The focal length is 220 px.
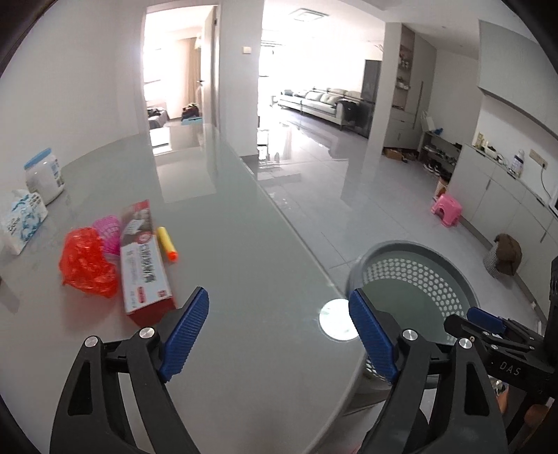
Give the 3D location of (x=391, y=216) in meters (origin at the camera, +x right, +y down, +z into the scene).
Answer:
(0.994, -0.155, 1.717)

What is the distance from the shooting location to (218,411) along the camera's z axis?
0.132 meters

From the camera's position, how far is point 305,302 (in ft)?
0.751

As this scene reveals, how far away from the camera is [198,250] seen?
0.278 meters

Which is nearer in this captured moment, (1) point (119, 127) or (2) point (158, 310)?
(2) point (158, 310)

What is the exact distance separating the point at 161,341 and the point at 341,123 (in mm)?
4631

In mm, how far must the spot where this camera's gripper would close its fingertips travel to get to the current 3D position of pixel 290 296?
110

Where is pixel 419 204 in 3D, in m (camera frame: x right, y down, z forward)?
(1.510, -0.320, 1.938)

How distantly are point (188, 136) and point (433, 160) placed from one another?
12.954 feet

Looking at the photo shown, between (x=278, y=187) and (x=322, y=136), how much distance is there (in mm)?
2129

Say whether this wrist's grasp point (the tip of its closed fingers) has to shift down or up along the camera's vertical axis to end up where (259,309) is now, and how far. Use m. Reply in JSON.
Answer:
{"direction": "down", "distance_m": 0.045}

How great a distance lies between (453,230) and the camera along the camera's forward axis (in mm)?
1637

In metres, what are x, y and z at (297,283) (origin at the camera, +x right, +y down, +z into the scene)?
(0.022, 0.058, 0.249)

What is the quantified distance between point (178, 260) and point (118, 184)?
356mm

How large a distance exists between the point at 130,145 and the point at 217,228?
75.6cm

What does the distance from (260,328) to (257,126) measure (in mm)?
2368

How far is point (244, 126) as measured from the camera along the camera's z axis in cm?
211.9

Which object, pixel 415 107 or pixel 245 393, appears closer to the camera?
pixel 245 393

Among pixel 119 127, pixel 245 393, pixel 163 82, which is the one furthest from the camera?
pixel 163 82

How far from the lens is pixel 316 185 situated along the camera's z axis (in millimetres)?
2025

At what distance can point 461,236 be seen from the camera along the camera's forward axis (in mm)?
1572

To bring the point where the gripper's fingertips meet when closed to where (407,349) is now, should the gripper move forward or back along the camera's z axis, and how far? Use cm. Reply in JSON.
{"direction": "back", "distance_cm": 7.0}

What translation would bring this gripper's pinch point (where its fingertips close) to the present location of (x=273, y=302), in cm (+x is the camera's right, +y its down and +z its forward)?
(-0.6, 4.0, 9.5)

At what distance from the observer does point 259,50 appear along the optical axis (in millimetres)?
1569

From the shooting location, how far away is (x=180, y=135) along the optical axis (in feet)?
2.431

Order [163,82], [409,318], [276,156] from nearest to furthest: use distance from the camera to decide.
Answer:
[409,318] → [276,156] → [163,82]
